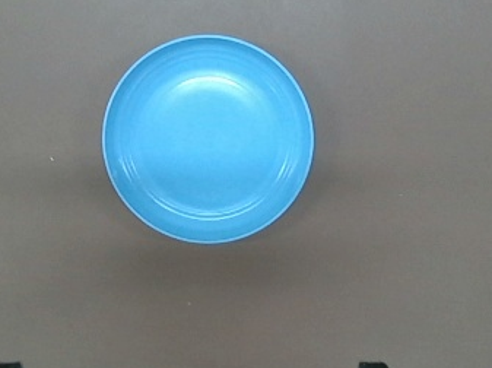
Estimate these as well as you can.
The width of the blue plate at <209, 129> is 20 centimeters.
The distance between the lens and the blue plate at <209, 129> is 55 centimeters.
